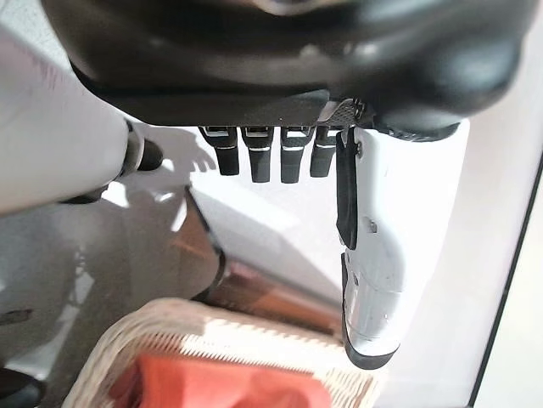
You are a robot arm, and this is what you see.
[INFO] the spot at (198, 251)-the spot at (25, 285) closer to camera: spot at (25, 285)
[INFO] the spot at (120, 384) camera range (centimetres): 25.3
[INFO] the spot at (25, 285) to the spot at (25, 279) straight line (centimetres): 1.0
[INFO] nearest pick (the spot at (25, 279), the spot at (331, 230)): spot at (25, 279)
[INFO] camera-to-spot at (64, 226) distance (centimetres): 50.8
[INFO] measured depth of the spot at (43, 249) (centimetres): 49.1
